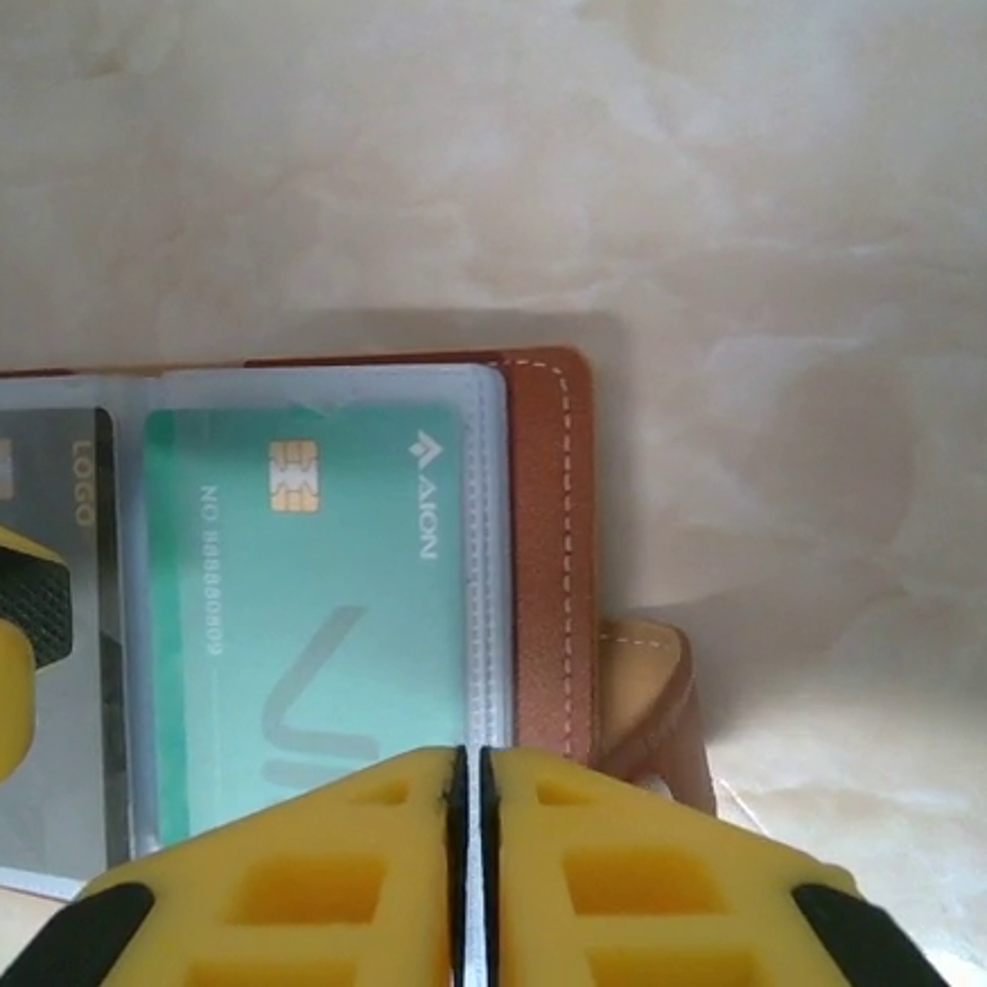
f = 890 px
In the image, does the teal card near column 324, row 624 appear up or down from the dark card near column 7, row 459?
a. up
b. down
b. down
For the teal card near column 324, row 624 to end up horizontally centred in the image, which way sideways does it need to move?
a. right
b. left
a. right
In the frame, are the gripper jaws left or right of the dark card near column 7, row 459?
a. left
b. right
b. right
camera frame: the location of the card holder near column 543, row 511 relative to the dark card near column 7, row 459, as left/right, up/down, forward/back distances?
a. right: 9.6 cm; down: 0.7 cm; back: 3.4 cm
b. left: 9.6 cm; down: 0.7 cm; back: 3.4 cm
a. right: 9.6 cm; down: 0.7 cm; back: 3.4 cm
